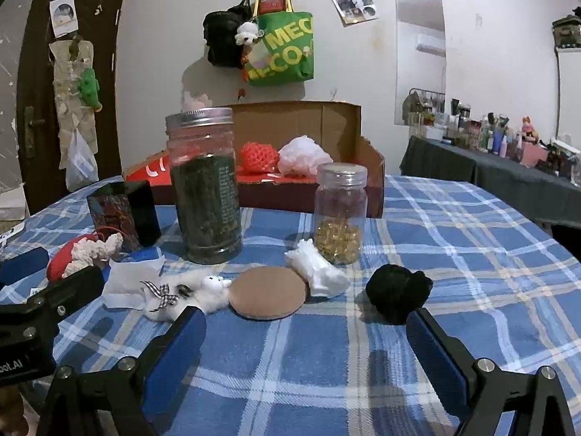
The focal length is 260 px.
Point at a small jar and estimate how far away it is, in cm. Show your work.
Position in the image: (341, 214)
Edges: (314, 212), (365, 216)
Size in the image = √((365 - 314)² + (216 - 212)²) = 51 px
Real size ≈ 4.3 cm
Depth = focal length · real size / size in the image = 260 · 4.3 / 51 = 21.9 cm
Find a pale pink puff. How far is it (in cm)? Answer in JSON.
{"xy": [305, 156], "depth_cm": 42.8}
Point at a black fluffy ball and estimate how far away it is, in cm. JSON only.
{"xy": [398, 291], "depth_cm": 14.4}
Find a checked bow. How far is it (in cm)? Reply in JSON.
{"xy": [163, 295], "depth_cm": 15.4}
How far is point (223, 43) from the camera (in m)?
0.916
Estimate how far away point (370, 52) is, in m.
1.054
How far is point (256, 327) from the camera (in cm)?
15.1
